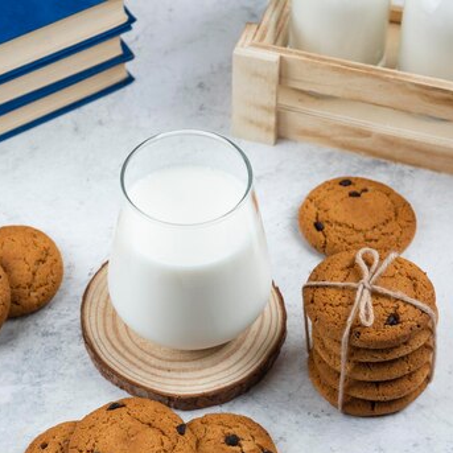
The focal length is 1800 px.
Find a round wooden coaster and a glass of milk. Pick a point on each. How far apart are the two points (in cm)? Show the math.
Round wooden coaster: at (173, 363), depth ≈ 94.8 cm
Glass of milk: at (188, 242), depth ≈ 88.6 cm
Difference in the image plane ≈ 6.3 cm
Depth difference = 94.8 - 88.6 = 6.2 cm
Straight-line distance = √(difference in the image plane² + depth difference²) = √(6.3² + 6.2²) = 8.8 cm
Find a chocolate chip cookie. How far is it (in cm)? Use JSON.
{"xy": [384, 307], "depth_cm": 88.1}
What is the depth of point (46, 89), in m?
1.10
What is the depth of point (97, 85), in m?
1.12
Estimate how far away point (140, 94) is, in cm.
112.2
